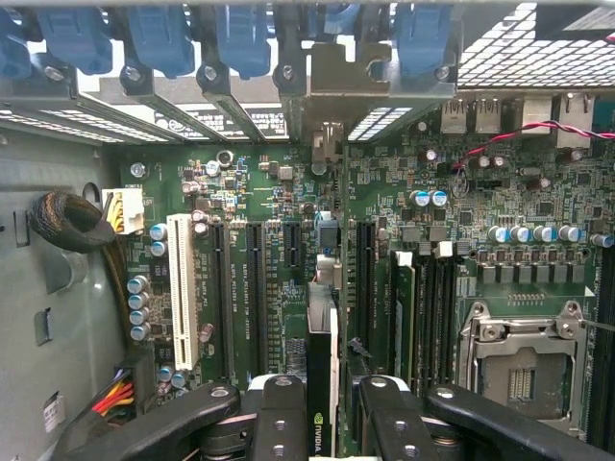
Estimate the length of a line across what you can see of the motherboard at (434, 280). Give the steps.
True size ≈ 27.0 cm
Edge pixels: (134, 302), (601, 269)
Size in pixels = √((601 - 134)² + (302 - 269)²) = 468 px
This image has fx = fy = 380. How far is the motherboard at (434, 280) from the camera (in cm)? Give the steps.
Depth = focal length · true size / size in pixels = 380 · 27.0 / 468 = 21.9 cm
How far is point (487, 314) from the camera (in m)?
0.220
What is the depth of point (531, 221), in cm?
21.4
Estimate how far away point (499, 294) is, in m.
0.219
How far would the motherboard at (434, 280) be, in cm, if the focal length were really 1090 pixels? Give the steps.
Depth = focal length · true size / size in pixels = 1090 · 27.0 / 468 = 62.9 cm
